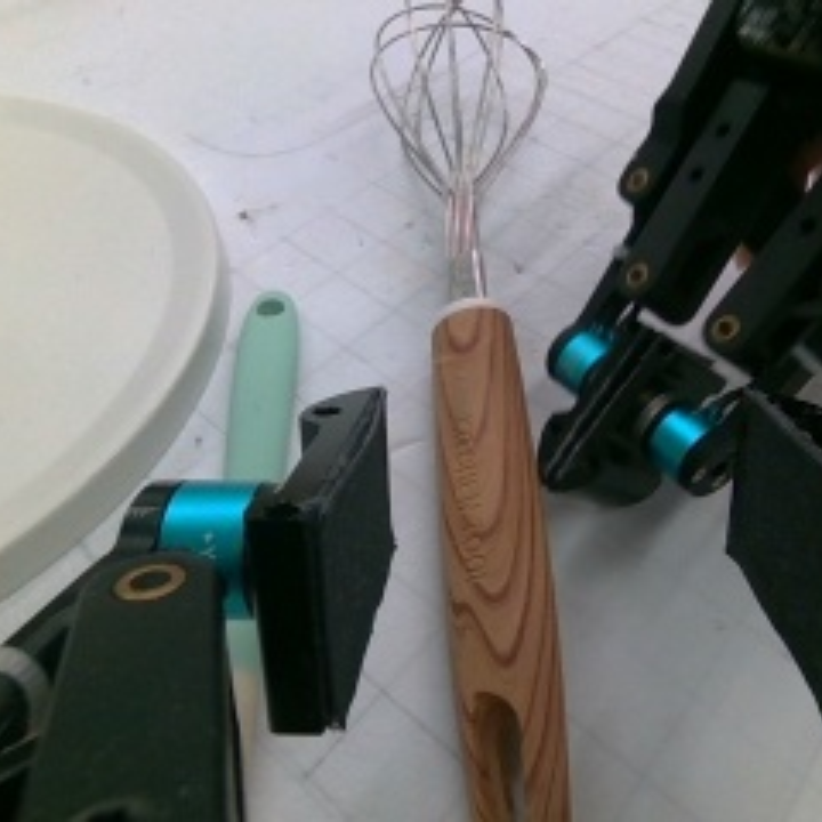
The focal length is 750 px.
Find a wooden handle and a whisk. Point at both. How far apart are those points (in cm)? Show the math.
Wooden handle: pixel (498, 556), depth ≈ 14.2 cm
Whisk: pixel (450, 70), depth ≈ 29.9 cm
Difference across the image ≈ 16.6 cm
Depth difference = 29.9 - 14.2 = 15.7 cm
Total distance = √(difference across the image² + depth difference²) = √(16.6² + 15.7²) = 22.8 cm
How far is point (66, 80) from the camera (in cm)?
28.3
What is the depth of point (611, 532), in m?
0.170
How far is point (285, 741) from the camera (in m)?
0.139
